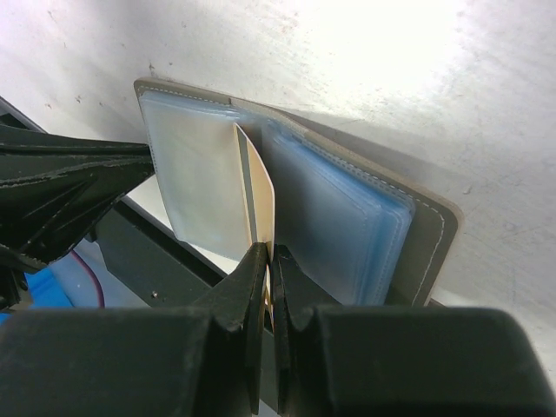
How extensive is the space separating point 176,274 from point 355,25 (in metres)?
0.24

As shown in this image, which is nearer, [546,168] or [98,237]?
[546,168]

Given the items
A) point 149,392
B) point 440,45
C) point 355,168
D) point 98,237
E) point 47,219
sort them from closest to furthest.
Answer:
point 149,392 < point 440,45 < point 355,168 < point 47,219 < point 98,237

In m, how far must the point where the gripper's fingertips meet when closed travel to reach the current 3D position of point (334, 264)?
0.03

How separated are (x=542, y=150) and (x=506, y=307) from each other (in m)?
0.06

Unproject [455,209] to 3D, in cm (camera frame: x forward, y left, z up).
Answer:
(11.4, -6.0, -0.1)

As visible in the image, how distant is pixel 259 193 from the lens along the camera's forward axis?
155 millimetres

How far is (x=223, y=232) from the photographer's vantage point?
19.4 cm

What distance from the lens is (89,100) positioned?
0.700 feet

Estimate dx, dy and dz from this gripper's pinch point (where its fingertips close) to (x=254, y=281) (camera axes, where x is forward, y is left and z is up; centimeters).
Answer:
(-5.1, 0.3, -0.3)

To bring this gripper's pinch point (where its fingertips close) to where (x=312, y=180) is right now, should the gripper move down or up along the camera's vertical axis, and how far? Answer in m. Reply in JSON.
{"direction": "up", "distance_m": 0.029}

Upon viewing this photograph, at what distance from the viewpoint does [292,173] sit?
0.14 m

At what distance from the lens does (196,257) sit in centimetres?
26.6

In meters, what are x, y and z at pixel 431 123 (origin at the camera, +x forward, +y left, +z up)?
(0.103, -0.047, 0.025)

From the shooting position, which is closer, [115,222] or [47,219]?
[47,219]

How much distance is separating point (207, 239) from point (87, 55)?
0.12 m

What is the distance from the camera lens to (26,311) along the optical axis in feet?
0.11

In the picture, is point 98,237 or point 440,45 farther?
point 98,237

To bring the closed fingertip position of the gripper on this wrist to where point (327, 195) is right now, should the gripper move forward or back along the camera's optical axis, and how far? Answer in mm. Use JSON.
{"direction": "back", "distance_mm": 22}

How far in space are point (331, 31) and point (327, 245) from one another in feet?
0.26

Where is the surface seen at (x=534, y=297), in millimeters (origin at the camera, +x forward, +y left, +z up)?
(115, -88, -31)

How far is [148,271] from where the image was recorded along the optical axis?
0.32m

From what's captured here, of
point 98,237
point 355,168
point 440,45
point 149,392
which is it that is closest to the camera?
point 149,392

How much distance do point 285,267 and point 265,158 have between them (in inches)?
2.21

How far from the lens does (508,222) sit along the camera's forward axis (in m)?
0.11

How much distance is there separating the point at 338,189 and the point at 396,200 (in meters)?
0.02

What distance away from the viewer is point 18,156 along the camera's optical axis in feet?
0.48
